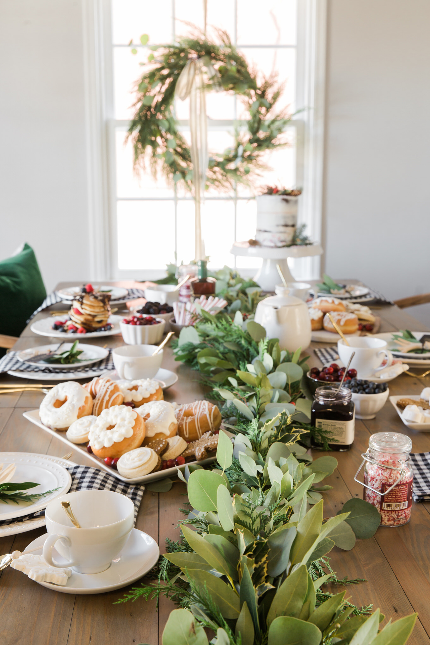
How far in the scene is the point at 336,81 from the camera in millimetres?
3244

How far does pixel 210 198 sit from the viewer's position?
11.2 feet

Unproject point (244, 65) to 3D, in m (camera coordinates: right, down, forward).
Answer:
(0.16, -1.39, 3.05)

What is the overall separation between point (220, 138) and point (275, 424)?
9.16 ft

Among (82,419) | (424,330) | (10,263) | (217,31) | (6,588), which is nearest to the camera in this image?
(6,588)

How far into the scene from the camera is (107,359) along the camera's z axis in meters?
1.46

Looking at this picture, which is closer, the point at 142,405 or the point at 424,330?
the point at 142,405

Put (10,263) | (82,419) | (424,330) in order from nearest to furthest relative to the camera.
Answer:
1. (82,419)
2. (424,330)
3. (10,263)

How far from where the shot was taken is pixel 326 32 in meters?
3.17

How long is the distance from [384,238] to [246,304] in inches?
76.4

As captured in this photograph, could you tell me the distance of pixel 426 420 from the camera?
1025 mm

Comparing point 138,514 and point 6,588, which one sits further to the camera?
point 138,514

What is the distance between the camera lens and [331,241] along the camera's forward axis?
11.2 feet

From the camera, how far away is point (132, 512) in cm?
61

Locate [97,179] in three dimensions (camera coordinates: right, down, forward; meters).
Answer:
(-0.69, -0.84, 3.31)

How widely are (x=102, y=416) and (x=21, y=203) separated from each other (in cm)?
279

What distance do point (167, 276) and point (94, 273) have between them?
128 centimetres

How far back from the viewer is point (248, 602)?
1.51 feet

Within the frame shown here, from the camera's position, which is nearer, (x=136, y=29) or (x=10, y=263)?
(x=10, y=263)

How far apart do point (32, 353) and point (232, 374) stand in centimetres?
56

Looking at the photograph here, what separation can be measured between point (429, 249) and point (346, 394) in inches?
110

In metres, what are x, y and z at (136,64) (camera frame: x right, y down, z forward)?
(-0.45, -1.49, 3.28)

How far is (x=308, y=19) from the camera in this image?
127 inches
